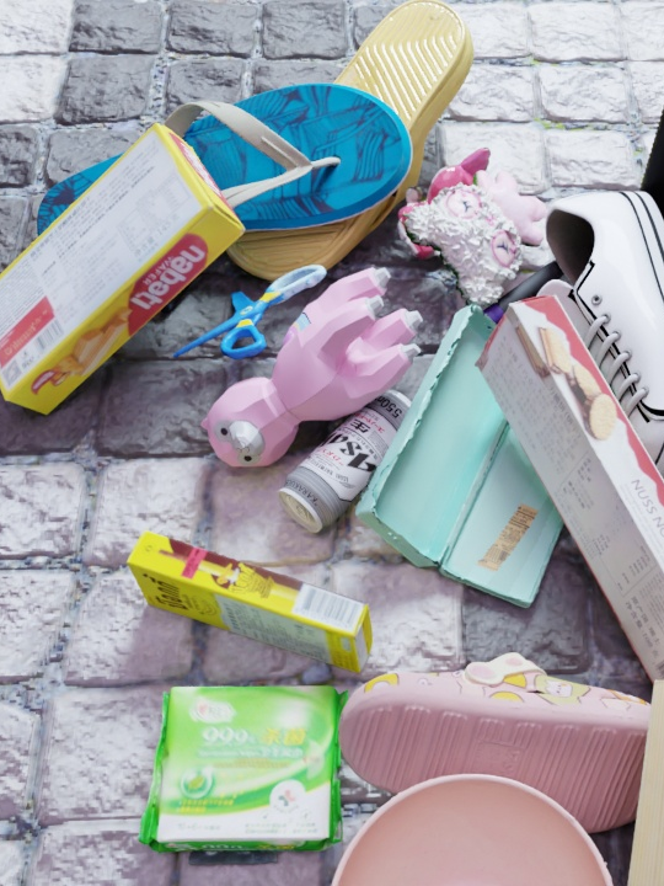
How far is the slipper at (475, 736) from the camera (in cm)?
66.0
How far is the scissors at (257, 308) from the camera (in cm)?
81.0
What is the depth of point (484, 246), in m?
0.836
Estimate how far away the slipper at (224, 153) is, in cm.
83.2
